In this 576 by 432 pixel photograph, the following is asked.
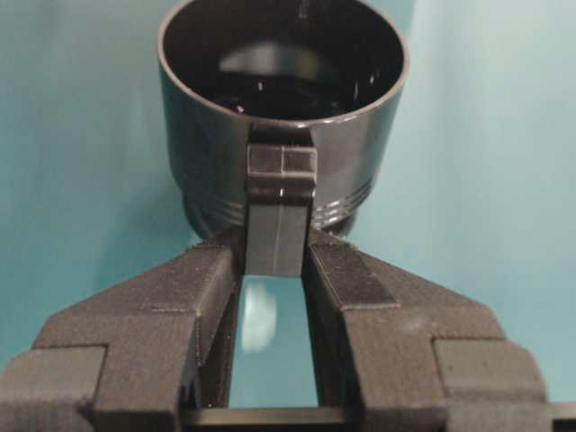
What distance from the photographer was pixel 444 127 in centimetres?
24.4

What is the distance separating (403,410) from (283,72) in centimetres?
15.2

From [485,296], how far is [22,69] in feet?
0.701

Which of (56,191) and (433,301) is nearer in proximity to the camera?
(433,301)

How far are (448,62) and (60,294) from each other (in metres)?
0.211

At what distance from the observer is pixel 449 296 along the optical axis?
113 mm

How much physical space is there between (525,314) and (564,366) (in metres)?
0.010

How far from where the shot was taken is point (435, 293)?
0.118 meters

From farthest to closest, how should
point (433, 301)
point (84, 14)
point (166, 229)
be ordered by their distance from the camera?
point (84, 14) → point (166, 229) → point (433, 301)

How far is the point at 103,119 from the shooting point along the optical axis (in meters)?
0.236

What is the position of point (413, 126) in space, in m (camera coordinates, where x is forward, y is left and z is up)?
(0.244, -0.058, 0.037)

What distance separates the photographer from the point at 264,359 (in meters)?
0.209

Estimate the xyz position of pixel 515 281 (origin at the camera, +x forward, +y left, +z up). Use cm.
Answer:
(22.4, -9.3, -2.7)

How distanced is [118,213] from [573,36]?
8.65 inches

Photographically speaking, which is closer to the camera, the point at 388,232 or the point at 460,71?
the point at 388,232

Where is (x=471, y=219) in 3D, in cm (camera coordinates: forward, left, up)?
(23.1, -7.8, -0.3)

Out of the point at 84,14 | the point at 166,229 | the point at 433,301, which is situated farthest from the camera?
the point at 84,14

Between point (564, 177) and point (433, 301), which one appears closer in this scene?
point (433, 301)

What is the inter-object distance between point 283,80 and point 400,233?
7.7 cm

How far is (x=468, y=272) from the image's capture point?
122 mm

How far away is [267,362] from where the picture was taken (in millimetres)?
208

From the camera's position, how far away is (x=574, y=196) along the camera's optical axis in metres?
0.237

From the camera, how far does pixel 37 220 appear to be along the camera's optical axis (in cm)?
22.1
